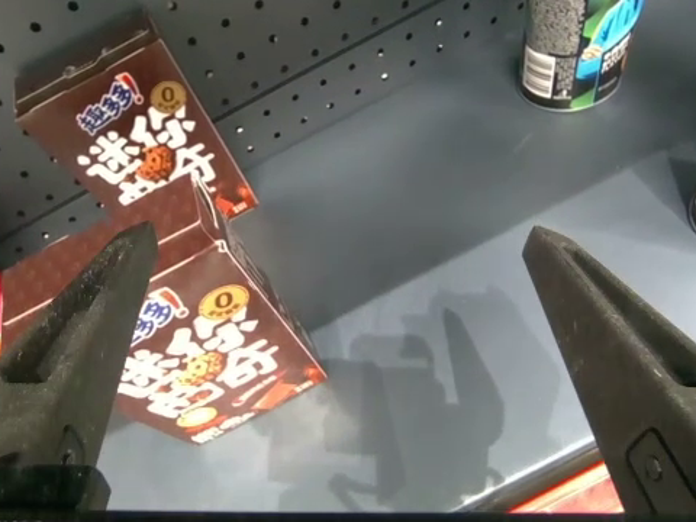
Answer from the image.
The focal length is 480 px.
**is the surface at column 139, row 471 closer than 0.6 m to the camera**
yes

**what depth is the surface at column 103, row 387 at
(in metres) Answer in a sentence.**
The picture puts the surface at column 103, row 387 at a depth of 0.087 m.

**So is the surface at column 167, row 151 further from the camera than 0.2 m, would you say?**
yes

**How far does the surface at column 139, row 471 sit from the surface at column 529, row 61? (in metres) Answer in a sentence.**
Measured point to point, the surface at column 529, row 61 and the surface at column 139, row 471 are 0.364 m apart.

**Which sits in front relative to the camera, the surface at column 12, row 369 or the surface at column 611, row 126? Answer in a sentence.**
Of the surface at column 12, row 369 and the surface at column 611, row 126, nearest the camera position is the surface at column 12, row 369.

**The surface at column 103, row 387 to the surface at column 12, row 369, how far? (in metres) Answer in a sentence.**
A straight line from the surface at column 103, row 387 to the surface at column 12, row 369 would be 0.017 m long.

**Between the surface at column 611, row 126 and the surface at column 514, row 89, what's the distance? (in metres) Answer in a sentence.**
The Euclidean distance from the surface at column 611, row 126 to the surface at column 514, row 89 measures 0.075 m.

